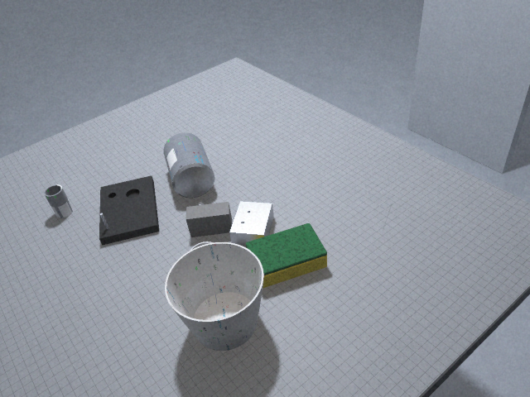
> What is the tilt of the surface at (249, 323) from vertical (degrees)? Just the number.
11
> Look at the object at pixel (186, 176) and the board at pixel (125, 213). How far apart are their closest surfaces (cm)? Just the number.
4
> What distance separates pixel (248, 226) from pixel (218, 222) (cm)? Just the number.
5
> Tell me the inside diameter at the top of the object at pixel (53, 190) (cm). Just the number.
3
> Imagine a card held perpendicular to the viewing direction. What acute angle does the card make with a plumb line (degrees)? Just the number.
42
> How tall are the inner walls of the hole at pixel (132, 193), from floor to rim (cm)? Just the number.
1
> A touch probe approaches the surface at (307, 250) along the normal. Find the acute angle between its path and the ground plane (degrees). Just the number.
90
